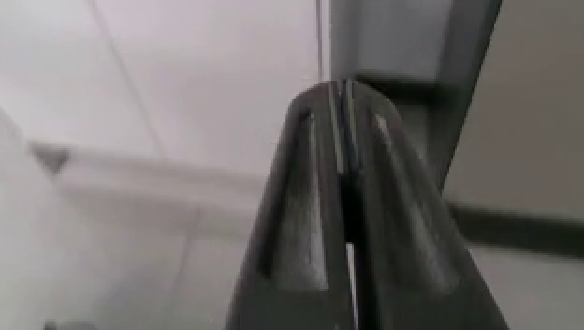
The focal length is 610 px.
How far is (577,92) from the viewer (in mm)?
741

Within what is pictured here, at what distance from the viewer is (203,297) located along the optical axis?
1122 millimetres

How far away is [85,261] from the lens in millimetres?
1164

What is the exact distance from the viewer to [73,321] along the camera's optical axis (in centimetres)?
112.2

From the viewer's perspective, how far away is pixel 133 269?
1.151m

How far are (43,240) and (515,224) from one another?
2.899 feet

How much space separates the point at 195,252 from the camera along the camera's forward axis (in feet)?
3.786

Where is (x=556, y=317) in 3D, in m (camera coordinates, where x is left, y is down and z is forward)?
(-0.456, 0.263, 1.066)

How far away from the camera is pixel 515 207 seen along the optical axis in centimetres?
104.8

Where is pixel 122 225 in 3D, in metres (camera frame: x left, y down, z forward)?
(0.329, 0.115, 1.183)

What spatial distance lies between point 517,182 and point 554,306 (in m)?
0.265

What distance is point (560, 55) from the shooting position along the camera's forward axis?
0.686 meters

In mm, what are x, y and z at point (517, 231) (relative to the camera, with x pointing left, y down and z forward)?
(-408, 119, 1118)

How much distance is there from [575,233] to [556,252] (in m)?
0.048

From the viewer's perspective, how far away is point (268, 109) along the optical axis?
89.3 centimetres

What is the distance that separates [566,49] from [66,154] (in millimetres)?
961
